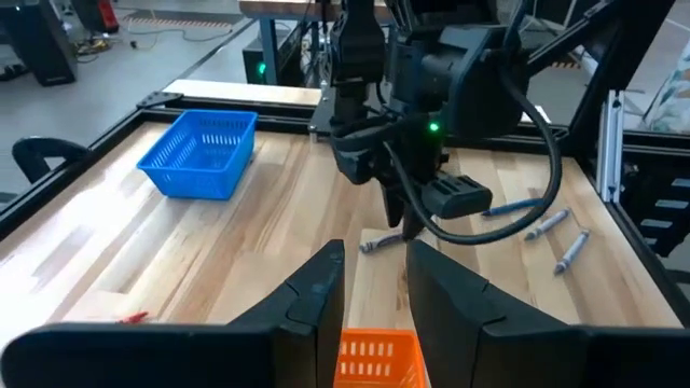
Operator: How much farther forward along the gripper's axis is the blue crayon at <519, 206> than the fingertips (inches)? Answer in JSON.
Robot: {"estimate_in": 12.8}
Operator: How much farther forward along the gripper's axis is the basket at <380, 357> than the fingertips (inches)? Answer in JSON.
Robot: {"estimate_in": 4.6}
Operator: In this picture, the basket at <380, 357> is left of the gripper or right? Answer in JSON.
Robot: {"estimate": "right"}
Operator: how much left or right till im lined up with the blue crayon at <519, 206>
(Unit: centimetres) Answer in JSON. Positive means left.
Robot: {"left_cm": -21.2}
